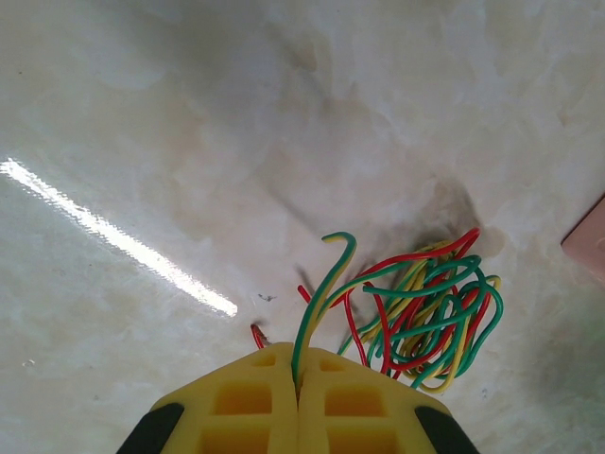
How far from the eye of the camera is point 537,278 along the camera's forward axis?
250 mm

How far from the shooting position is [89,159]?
0.130 metres

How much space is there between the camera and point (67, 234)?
139 millimetres

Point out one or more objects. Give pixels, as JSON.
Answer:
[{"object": "cables", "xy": [425, 317]}]

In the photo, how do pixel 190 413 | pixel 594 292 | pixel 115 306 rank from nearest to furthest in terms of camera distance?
1. pixel 190 413
2. pixel 115 306
3. pixel 594 292

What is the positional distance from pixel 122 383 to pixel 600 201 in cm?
29.3

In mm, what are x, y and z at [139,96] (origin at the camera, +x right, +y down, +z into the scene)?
(-53, -46, 126)

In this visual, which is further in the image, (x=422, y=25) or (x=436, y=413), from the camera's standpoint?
(x=422, y=25)

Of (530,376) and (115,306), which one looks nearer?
(115,306)

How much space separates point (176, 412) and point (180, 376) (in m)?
0.142

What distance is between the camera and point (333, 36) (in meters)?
0.137

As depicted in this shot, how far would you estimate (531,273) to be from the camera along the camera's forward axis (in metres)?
0.246

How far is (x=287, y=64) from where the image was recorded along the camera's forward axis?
13.6 centimetres

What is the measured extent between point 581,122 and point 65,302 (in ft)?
0.872

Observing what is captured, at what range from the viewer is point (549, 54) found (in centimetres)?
17.0

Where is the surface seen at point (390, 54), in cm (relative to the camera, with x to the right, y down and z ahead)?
(3.7, -7.0, 14.6)

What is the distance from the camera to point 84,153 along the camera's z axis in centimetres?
12.8

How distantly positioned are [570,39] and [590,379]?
1.116 ft
